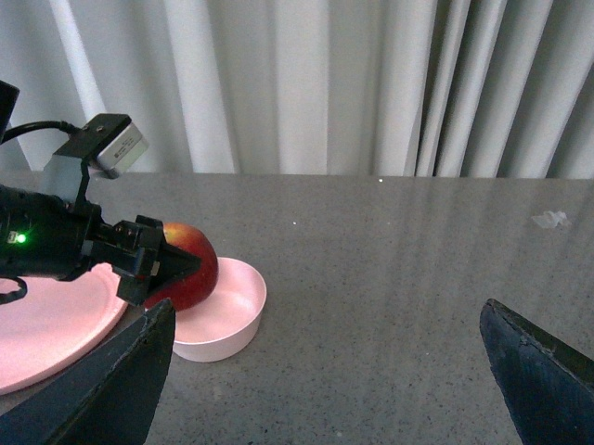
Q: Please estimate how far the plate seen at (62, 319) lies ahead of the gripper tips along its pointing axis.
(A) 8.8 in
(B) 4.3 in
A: A
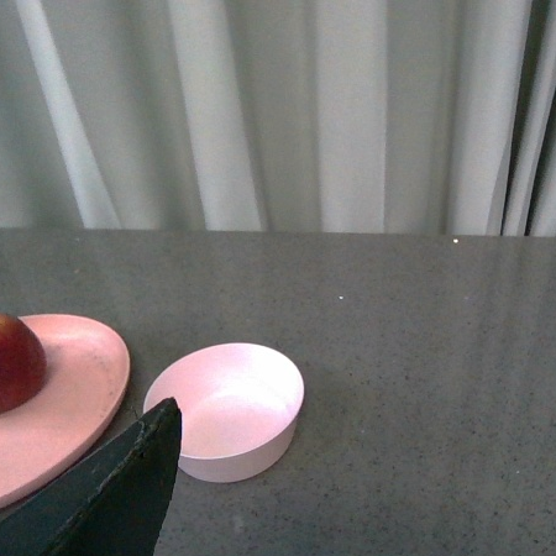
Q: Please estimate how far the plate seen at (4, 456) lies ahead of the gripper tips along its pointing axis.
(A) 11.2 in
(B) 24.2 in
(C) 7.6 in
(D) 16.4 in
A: C
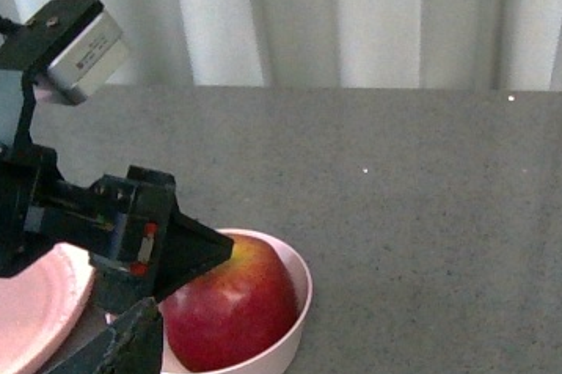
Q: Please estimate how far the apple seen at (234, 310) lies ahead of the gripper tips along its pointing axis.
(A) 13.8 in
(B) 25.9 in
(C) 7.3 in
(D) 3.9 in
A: C
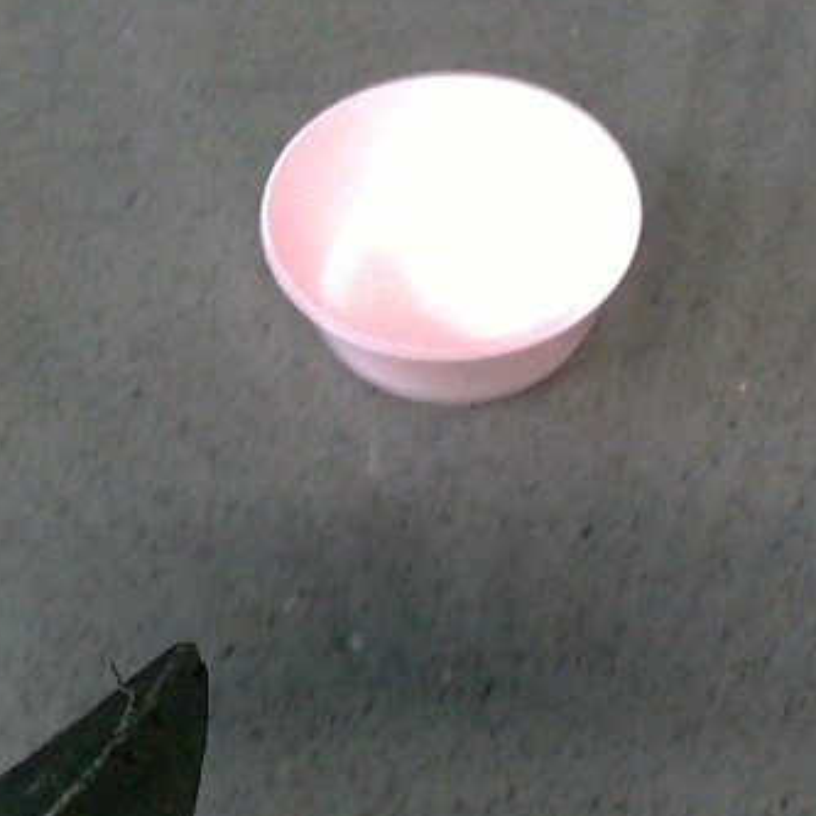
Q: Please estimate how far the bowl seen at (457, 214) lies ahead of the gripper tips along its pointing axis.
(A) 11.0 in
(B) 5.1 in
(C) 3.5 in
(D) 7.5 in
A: A
